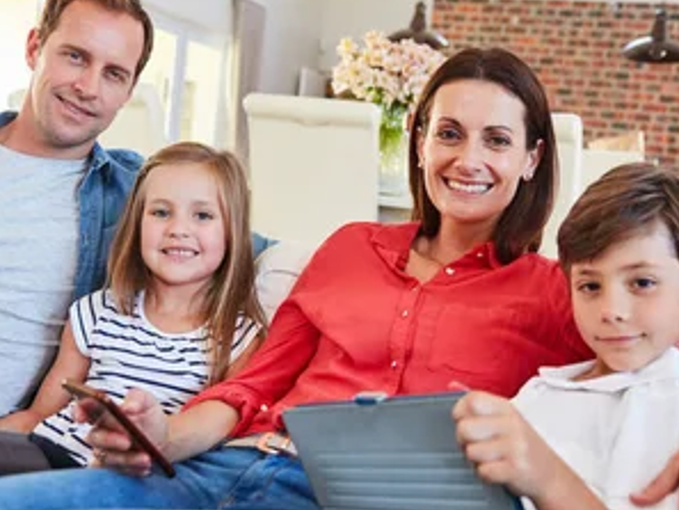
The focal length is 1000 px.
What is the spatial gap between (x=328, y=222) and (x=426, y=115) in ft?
7.94

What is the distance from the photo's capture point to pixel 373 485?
103 centimetres

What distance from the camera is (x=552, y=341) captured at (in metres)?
1.34

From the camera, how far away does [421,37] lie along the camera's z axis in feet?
19.9

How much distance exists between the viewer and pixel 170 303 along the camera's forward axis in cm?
156

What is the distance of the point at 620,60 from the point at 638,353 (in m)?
8.63

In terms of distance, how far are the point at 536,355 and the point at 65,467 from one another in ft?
2.04

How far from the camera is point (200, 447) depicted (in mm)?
1301

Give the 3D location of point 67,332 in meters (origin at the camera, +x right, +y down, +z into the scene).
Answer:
(-0.42, 0.12, 1.56)

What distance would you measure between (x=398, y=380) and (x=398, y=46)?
102 inches

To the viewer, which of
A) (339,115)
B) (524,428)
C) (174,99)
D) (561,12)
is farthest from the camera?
(561,12)

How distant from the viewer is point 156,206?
1.53m

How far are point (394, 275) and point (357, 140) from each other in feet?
7.56

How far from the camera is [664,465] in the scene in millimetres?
1066

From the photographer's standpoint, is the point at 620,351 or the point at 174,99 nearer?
the point at 620,351

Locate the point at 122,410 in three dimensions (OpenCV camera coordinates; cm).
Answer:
(-25, 18, 115)

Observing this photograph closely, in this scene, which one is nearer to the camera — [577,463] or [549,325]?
[577,463]

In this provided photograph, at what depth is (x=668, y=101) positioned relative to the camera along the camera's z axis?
9.19 m

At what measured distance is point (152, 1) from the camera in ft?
23.7

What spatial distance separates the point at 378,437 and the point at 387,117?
2.96 metres

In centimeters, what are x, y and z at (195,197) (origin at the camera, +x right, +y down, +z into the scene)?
(-22, -9, 153)

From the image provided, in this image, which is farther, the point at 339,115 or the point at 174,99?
the point at 174,99

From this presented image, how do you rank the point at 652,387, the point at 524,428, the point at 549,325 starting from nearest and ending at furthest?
the point at 524,428, the point at 652,387, the point at 549,325
